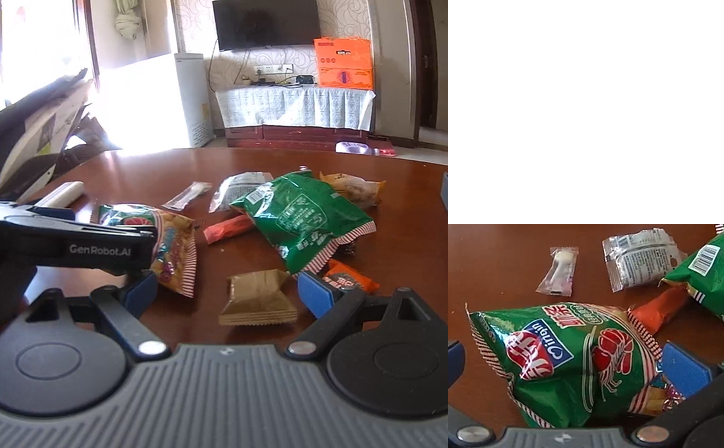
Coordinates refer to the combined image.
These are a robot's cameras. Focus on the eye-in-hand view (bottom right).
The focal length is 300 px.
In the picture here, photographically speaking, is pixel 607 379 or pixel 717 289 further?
pixel 717 289

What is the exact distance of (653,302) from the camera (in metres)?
0.298

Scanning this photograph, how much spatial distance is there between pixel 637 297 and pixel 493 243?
241 millimetres

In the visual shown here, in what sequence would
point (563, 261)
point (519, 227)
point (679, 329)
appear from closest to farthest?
1. point (679, 329)
2. point (563, 261)
3. point (519, 227)

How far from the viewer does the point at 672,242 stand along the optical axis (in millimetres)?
332

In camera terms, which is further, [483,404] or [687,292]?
[687,292]

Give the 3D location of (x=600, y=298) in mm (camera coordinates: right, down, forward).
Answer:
(15, -41, 325)

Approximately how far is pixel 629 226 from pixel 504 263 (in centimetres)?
20.1

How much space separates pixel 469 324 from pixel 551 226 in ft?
0.751

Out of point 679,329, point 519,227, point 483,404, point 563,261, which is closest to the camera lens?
point 483,404

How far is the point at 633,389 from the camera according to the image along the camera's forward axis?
193mm

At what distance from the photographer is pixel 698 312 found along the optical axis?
300 millimetres

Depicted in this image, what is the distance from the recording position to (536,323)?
18.6 centimetres

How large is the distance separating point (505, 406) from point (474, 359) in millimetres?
62

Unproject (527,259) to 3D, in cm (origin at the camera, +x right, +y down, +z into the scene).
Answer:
(-7.7, -10.1, 38.4)

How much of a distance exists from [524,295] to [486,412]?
14.8cm

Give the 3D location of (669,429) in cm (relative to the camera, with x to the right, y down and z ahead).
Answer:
(2.0, 2.3, 6.9)

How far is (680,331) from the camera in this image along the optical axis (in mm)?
284

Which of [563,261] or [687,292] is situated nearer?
[687,292]

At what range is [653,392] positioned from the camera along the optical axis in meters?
0.199

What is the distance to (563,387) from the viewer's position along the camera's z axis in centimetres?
17.7

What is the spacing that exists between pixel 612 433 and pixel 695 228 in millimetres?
447

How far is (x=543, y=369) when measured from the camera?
0.173 meters
